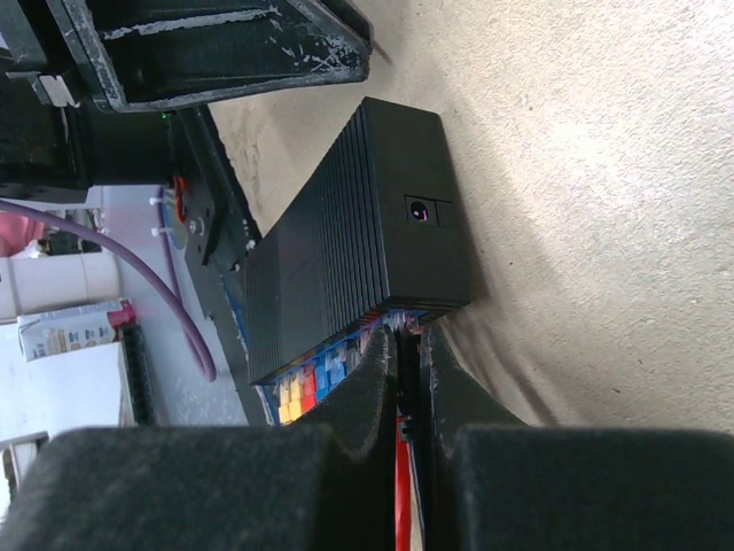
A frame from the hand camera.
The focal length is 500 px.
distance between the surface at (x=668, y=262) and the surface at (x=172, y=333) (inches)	20.3
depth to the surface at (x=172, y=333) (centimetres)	54.2
